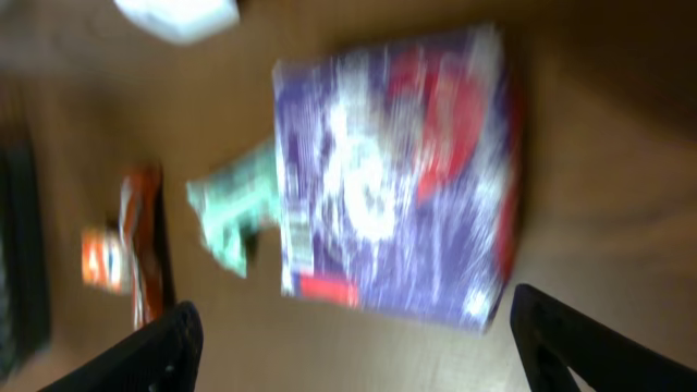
1. How far off is point (x=493, y=100) from whoever took this picture?
Approximately 0.148 metres.
2. What is the distance between the camera and point (x=535, y=75)?
0.180 metres, roughly.
3. Point (x=35, y=365) vs point (x=90, y=331): how much deeper into the scene is the first?
0.108 metres farther.
4. Tell me how far into the scene point (x=415, y=80) sits, measured from the camera.
0.160 metres or so.
5. Find the distance between point (x=90, y=331) and point (x=35, y=365).
I get 0.221 metres.
6. please estimate depth for point (x=374, y=102)
Point (x=374, y=102) sits about 0.170 metres away.
